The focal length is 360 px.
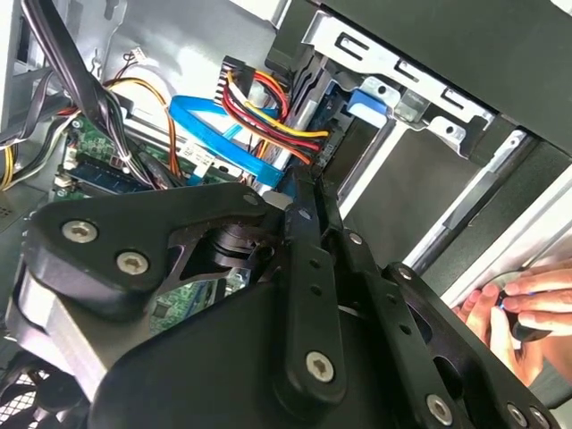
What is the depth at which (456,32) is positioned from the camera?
0.121 metres

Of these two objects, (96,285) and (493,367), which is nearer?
(96,285)

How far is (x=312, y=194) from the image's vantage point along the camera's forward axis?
134 mm

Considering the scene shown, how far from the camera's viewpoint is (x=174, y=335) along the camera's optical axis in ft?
0.210

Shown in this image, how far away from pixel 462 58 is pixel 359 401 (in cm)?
11.9

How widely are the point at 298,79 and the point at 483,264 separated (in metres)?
0.308

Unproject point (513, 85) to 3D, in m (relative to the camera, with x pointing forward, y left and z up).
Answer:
(0.130, -0.085, 0.047)

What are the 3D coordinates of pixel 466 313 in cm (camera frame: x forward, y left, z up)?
(40.1, -20.8, -11.4)

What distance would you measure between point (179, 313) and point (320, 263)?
354mm

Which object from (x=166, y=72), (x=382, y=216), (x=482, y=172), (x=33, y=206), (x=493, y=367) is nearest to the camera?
(x=493, y=367)

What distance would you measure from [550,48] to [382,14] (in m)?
0.062

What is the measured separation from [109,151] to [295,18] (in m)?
0.240

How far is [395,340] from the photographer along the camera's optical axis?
0.254 feet

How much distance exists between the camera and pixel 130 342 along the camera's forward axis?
0.216 feet

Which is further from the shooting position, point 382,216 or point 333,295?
point 382,216

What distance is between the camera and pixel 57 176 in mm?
300

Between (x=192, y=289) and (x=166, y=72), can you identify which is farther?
(x=192, y=289)

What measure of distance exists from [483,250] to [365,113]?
0.286 ft

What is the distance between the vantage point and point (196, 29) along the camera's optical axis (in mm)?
272

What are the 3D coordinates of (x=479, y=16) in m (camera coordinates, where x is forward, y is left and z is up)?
(0.119, -0.066, 0.067)

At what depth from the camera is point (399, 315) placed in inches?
3.43

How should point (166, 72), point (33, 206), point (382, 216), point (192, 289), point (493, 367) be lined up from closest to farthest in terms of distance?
point (493, 367), point (382, 216), point (166, 72), point (33, 206), point (192, 289)

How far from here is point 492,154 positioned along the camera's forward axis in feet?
0.480
